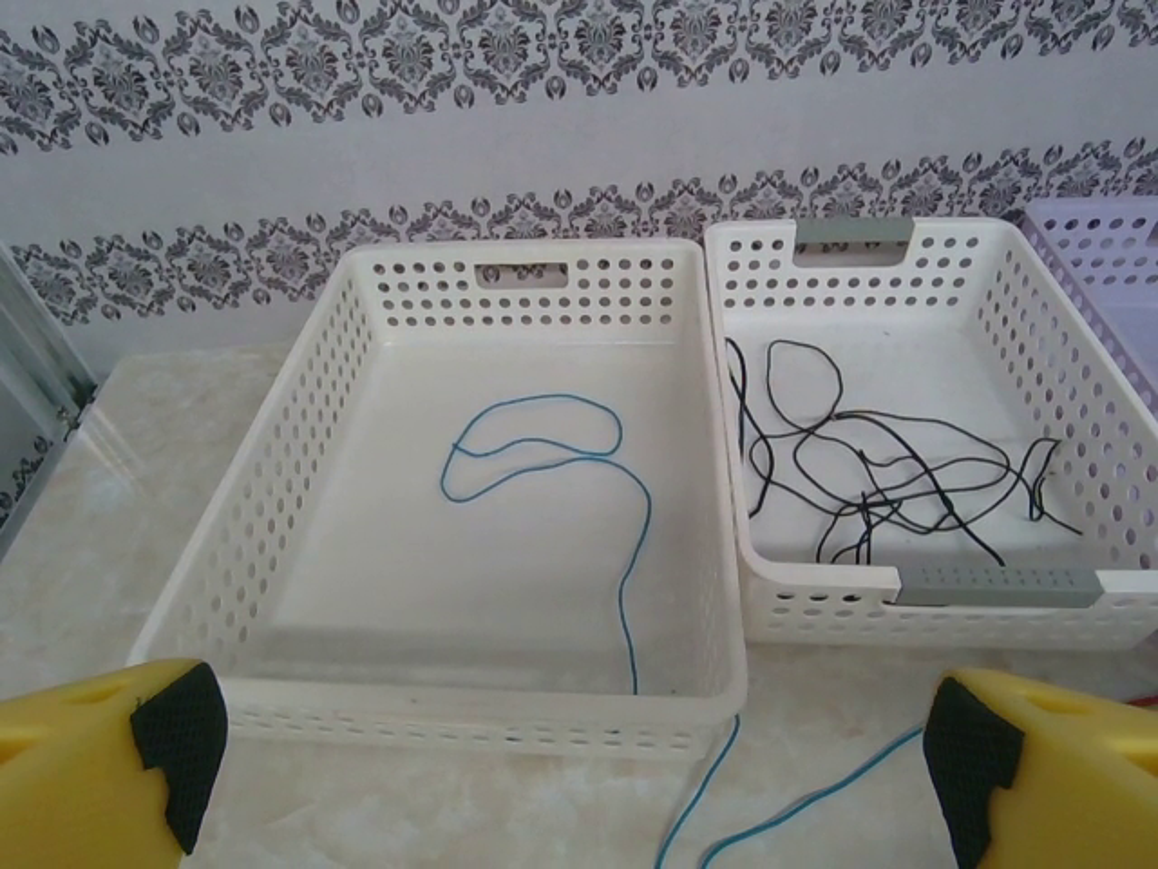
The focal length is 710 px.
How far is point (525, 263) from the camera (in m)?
0.51
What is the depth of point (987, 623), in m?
0.32
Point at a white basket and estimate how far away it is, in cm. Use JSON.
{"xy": [359, 607], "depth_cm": 39.7}
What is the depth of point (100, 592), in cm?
41.8
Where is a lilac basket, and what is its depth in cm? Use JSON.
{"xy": [1095, 243], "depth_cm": 50.5}
